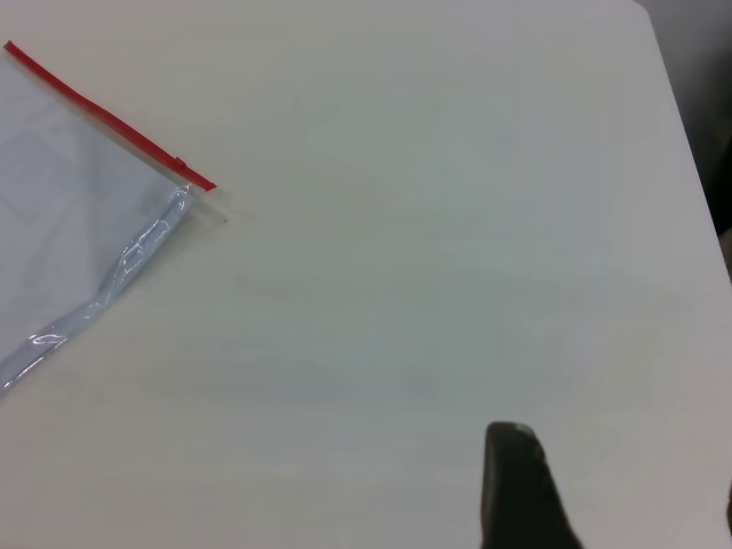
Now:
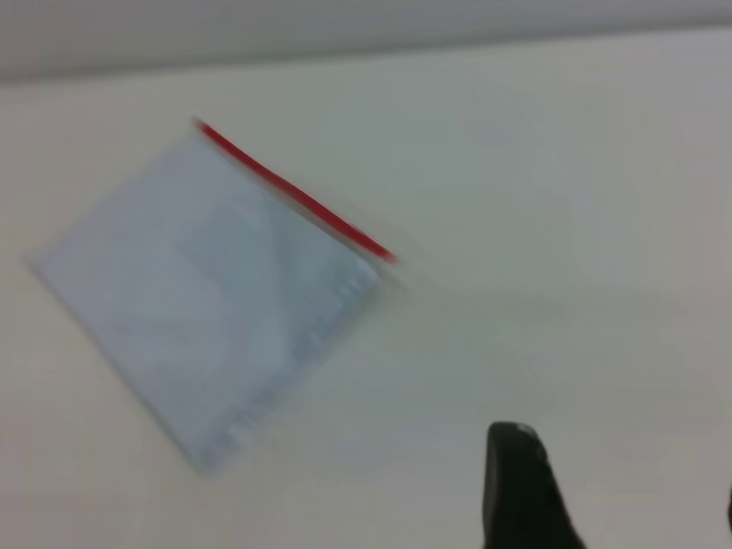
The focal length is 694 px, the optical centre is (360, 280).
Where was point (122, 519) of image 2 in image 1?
out of view
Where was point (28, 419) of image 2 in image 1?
out of view
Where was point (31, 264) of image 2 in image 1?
out of view
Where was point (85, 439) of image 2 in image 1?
out of view
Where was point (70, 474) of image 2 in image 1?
out of view
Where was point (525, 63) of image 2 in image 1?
out of view
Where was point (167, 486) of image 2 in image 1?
out of view
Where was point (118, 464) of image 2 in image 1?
out of view
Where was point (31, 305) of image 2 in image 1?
out of view
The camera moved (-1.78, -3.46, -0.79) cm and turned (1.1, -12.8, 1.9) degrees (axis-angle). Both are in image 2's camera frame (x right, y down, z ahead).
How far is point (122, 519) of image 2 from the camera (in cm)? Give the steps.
Match in image 1: out of view, so can't triangulate
Depth by eye ~ 43.2 cm
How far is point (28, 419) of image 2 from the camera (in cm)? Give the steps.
Match in image 1: out of view, so can't triangulate
Depth by eye ~ 48.6 cm
